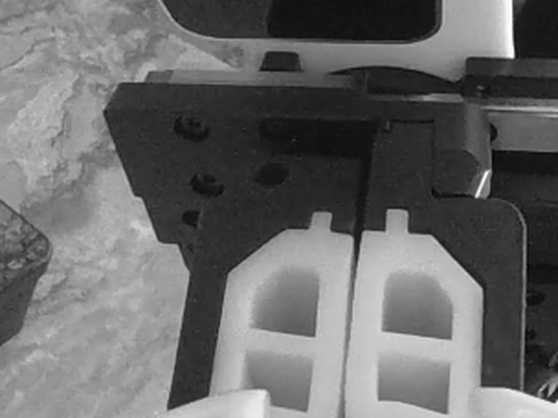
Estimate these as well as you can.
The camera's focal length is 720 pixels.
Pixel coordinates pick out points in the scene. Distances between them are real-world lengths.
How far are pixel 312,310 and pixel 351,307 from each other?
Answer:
About 0.8 cm.
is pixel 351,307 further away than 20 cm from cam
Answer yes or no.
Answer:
No.
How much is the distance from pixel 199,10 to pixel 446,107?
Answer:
About 4.7 cm.
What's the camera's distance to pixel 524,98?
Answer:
About 13.3 cm.
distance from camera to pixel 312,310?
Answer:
About 11.8 cm.
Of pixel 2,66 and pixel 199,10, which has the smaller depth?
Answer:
Pixel 199,10.
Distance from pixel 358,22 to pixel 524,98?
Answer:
About 4.5 cm.
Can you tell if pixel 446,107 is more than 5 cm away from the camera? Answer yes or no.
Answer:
Yes.
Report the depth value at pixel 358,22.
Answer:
About 10.5 cm.
